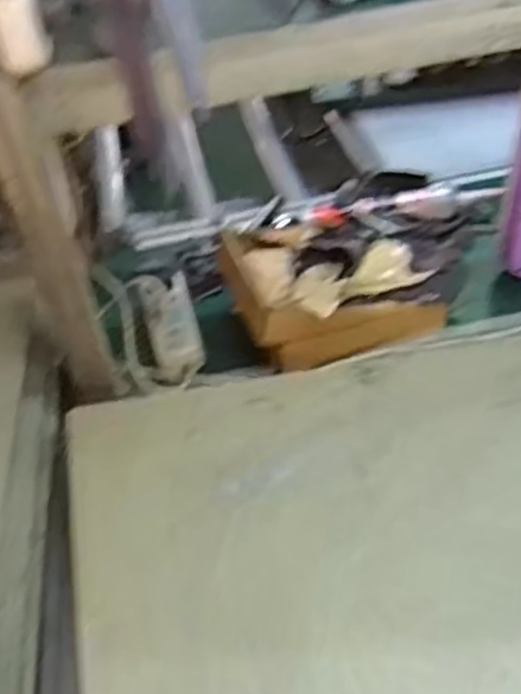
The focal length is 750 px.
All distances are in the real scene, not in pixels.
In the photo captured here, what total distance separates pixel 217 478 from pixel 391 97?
2.960 feet

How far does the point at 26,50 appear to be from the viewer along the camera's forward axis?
567 mm

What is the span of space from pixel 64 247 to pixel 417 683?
484 mm

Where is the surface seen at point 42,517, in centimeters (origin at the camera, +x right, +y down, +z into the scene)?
(-21.7, 16.9, 74.6)

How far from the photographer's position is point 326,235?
0.917 metres

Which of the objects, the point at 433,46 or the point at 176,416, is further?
the point at 176,416

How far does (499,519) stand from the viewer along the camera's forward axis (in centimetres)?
69.0

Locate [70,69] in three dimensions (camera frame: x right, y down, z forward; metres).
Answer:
(-0.165, -0.241, 0.632)

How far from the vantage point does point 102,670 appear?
575 millimetres

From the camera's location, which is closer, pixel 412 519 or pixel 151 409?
pixel 412 519

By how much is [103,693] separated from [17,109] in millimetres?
470

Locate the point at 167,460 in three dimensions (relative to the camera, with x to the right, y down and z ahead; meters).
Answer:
(-0.092, 0.112, 0.743)

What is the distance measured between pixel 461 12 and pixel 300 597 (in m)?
0.523

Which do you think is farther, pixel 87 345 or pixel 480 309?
pixel 480 309

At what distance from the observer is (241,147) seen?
1481 millimetres

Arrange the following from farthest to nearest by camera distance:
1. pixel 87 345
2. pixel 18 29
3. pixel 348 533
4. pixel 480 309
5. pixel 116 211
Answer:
pixel 116 211 → pixel 480 309 → pixel 87 345 → pixel 348 533 → pixel 18 29

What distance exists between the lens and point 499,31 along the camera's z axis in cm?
67.2

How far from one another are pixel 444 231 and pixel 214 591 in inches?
24.72

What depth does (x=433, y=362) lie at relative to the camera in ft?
2.779

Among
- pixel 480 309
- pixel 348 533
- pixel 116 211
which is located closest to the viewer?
pixel 348 533

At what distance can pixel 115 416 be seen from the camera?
0.787m

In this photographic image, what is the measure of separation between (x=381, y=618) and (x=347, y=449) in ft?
0.574

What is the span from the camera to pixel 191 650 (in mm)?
589
